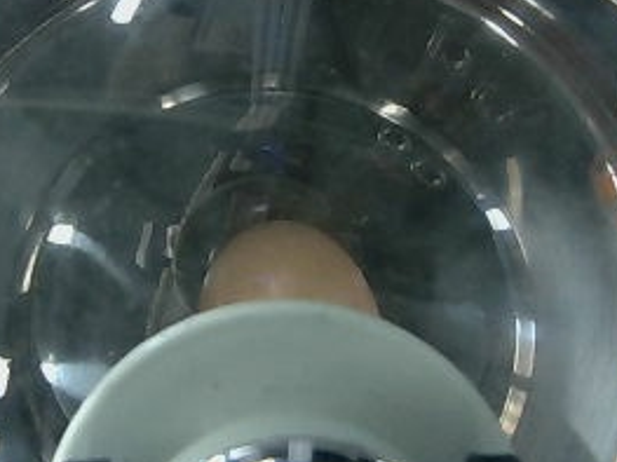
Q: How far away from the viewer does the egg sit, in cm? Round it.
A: From the lens, the egg is about 27 cm away.
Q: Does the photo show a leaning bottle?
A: no
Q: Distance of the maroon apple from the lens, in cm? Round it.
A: I can't see the maroon apple here.
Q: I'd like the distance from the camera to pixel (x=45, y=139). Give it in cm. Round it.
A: The z-distance from the camera to pixel (x=45, y=139) is 26 cm.
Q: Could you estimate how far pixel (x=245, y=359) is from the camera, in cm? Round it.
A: Along the camera's viewing axis, pixel (x=245, y=359) is 16 cm out.
